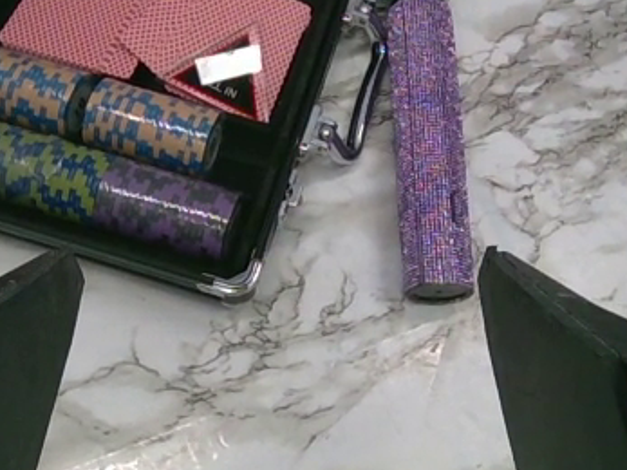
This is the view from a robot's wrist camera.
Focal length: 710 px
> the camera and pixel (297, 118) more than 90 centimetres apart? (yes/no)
no
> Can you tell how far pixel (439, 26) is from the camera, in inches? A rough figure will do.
16 inches
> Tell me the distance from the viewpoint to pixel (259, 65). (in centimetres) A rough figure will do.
41 centimetres
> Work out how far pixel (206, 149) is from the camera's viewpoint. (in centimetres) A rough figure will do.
37 centimetres
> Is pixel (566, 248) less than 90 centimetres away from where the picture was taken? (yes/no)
yes
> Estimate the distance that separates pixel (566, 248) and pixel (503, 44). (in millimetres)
148 millimetres
